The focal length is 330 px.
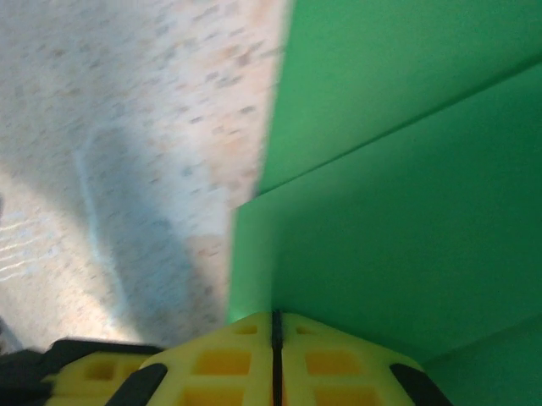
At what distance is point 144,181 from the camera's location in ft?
0.409

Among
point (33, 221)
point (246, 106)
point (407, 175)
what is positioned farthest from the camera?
point (33, 221)

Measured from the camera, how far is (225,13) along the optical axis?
0.264ft

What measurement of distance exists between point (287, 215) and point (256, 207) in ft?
0.035

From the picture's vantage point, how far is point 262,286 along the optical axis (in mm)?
94

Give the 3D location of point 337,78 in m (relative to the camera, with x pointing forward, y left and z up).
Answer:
(0.067, -0.013, 0.026)

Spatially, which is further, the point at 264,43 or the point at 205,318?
the point at 205,318

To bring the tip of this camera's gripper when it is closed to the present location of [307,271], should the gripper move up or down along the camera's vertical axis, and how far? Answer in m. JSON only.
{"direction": "up", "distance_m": 0.018}

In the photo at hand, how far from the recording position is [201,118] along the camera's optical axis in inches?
3.77

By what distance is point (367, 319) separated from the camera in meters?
0.076

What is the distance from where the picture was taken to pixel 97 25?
0.383 feet

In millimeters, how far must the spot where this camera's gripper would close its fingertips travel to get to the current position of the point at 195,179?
52

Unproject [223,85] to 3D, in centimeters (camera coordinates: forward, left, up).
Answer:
(8.7, 1.3, 3.2)

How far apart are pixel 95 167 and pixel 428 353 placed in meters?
0.145

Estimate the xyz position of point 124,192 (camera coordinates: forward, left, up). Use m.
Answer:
(0.137, 0.061, 0.006)

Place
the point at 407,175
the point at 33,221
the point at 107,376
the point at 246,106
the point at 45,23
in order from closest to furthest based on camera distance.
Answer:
1. the point at 407,175
2. the point at 246,106
3. the point at 107,376
4. the point at 45,23
5. the point at 33,221

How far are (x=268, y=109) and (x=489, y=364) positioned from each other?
0.070 meters

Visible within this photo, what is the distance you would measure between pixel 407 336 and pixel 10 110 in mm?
245

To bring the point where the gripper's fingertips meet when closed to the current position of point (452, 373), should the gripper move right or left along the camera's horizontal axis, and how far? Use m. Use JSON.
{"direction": "right", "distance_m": 0.036}

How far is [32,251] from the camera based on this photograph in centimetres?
25.6

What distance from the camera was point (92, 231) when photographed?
0.170 metres

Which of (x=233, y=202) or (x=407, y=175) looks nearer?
(x=407, y=175)

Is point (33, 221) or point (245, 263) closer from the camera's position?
point (245, 263)

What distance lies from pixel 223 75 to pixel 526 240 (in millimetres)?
75

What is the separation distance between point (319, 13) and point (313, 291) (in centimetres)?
6.2

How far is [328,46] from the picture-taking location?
0.067 metres

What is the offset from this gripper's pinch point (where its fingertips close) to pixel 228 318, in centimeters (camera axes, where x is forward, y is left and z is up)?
(2.0, 1.6, -0.4)
